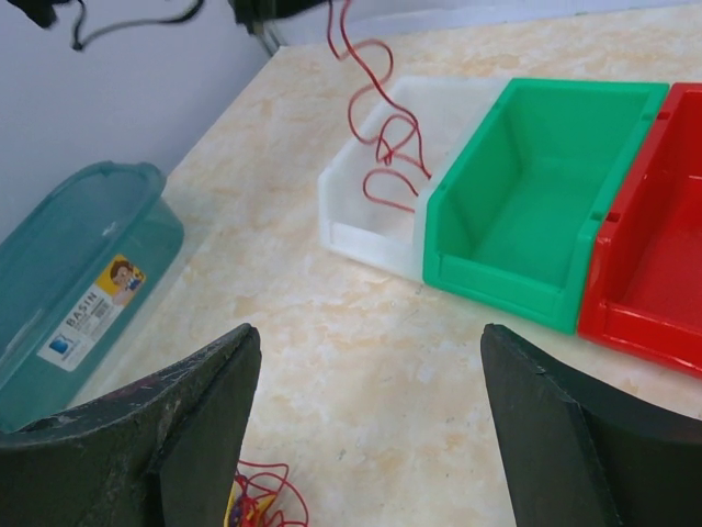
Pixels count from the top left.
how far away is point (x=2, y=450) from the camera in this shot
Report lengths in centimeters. 5.0 centimeters
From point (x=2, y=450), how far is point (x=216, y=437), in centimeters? 6.5 centimeters
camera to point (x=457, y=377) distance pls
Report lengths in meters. 0.341 meters
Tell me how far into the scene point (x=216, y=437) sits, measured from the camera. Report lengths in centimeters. 11.1 centimeters
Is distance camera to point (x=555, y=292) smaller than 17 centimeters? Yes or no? No
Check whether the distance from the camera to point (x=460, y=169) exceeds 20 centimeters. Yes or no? Yes
